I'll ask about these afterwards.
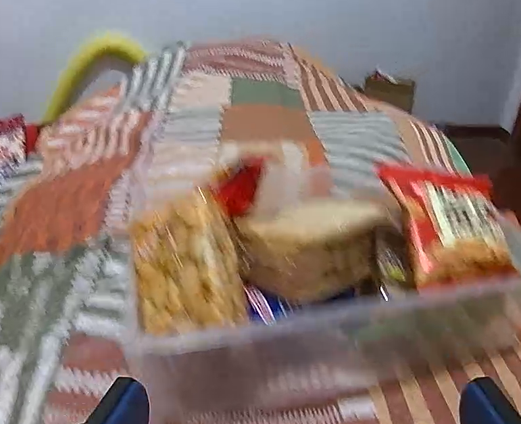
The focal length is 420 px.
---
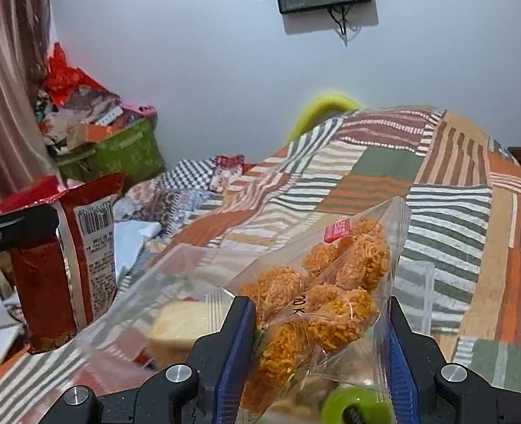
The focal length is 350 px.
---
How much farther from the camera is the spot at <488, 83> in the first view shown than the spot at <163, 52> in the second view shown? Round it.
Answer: 30 cm.
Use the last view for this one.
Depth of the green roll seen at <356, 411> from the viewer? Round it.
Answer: Roughly 17 cm.
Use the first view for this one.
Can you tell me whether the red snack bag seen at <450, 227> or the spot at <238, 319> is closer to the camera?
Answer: The spot at <238, 319>.
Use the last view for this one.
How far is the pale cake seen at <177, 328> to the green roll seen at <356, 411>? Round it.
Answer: Roughly 12 cm.
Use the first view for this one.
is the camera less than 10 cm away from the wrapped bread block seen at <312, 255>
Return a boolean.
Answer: False
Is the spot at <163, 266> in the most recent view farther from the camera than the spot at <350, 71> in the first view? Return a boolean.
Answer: False
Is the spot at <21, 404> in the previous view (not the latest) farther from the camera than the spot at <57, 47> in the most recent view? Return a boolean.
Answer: False
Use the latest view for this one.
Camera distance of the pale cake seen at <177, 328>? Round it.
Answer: Roughly 22 cm.
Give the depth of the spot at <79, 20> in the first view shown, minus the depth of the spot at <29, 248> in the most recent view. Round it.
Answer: 113 cm.
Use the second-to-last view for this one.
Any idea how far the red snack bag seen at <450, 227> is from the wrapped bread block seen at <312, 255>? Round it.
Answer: Roughly 9 cm.
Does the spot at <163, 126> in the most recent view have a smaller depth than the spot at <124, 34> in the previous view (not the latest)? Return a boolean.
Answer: False
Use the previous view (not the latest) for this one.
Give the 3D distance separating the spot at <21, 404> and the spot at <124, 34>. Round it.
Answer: Roughly 145 cm.
